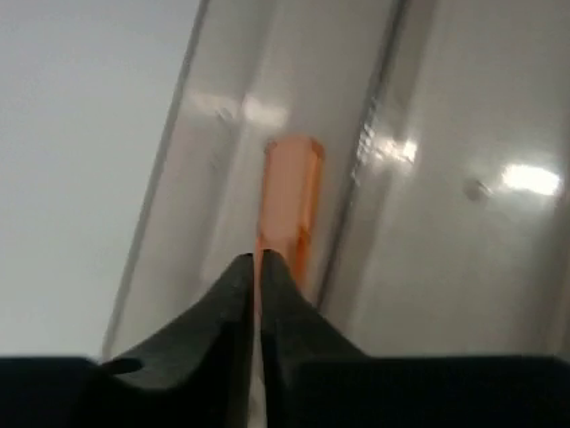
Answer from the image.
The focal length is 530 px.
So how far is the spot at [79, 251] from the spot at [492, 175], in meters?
0.210 m

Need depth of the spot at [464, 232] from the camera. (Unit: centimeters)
22.4 cm

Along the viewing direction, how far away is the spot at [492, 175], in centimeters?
22.3 cm

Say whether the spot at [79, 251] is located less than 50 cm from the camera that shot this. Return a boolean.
true

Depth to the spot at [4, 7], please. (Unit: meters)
0.318 m

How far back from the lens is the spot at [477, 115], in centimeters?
22.6 cm

